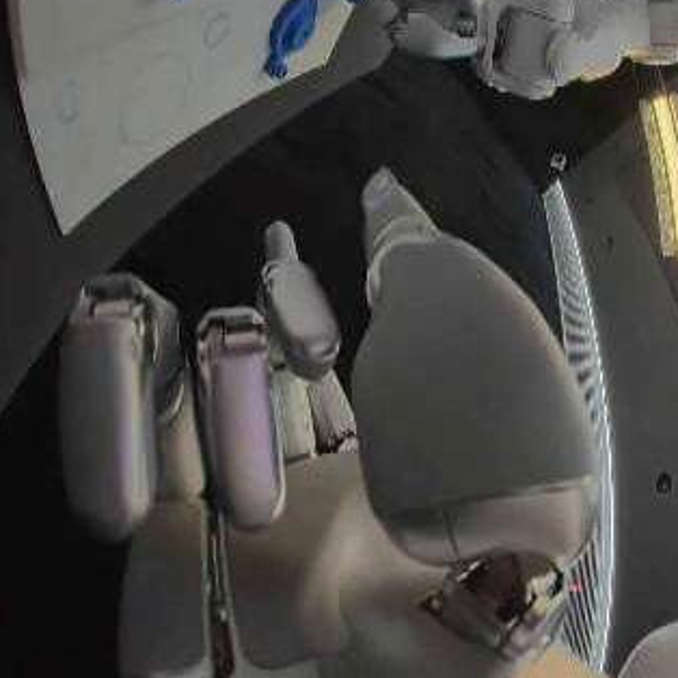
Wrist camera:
### What is the direct line distance between the surface at (264,3) and the surface at (165,55) in m? No need to be exact.
0.10 m

### I'd like the distance from the camera to the surface at (594,145). I need it in m. No need to be exact.
1.73 m

### If I'm looking through this camera, how far away is the surface at (264,3) in m? No need to be exact.
0.17 m

### How far back from the lens is the surface at (346,63) in m? No need to be exact.
0.45 m

### nearer the camera? the surface at (277,91) or the surface at (590,132)
the surface at (277,91)

### Tell me how far into the scene the surface at (165,55) sits, measured from the camera. I need it in m. No need to be exact.
0.13 m

### distance camera the surface at (592,134)
I need it in m. No need to be exact.
1.69 m

### How far apart are the surface at (592,134) and the surface at (590,132) in real space, point to point in m? No need to be exact.
0.03 m

